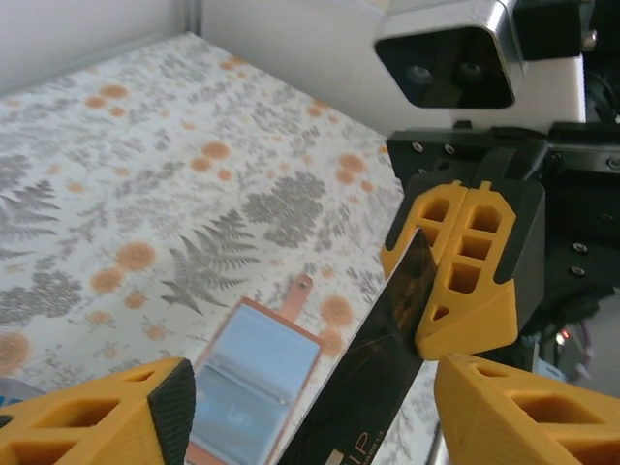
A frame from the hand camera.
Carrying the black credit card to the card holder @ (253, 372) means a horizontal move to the left in the frame.
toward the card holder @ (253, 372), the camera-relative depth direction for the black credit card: farther
